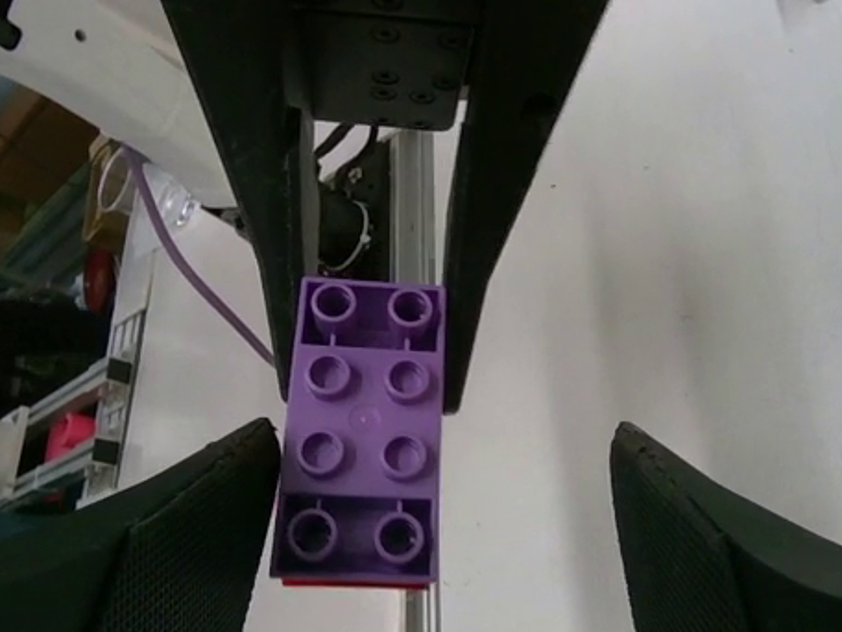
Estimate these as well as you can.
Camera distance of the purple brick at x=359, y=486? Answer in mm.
142 millimetres
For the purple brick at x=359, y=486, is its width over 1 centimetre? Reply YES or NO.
YES
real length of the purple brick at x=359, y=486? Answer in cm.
6.4 centimetres
